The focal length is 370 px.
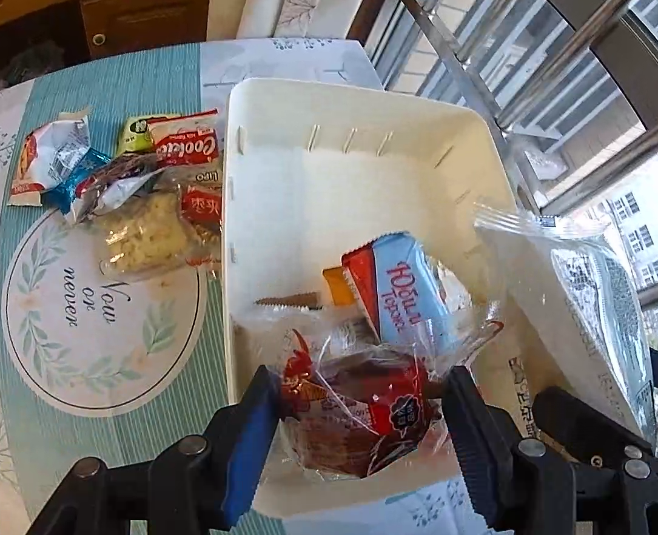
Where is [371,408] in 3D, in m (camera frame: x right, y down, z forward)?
(0.011, 0.039, 0.097)

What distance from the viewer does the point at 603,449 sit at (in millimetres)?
86

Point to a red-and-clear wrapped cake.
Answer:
[360, 422]

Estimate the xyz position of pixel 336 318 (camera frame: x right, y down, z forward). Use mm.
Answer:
(6, 37, 268)

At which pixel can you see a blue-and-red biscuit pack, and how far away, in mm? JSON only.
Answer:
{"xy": [409, 295], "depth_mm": 261}

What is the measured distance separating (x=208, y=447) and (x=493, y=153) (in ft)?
1.13

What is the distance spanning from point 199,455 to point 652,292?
13.43 inches

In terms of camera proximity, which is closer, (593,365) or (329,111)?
(593,365)

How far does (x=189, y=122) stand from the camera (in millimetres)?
320

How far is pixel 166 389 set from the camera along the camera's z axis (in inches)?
10.45

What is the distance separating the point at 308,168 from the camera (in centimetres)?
36.4

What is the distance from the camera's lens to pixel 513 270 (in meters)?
0.12

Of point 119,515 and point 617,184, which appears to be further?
point 617,184

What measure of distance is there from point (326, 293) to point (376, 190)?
0.413 feet

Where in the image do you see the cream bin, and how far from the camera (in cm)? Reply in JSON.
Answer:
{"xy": [360, 113], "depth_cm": 33.2}

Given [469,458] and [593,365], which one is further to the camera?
[593,365]

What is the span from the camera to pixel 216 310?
0.30m

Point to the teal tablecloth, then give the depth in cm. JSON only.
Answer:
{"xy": [75, 307], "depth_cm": 26.6}

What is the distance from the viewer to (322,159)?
0.37 m

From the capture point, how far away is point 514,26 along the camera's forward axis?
2.506 feet

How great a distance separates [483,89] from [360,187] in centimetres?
20.9
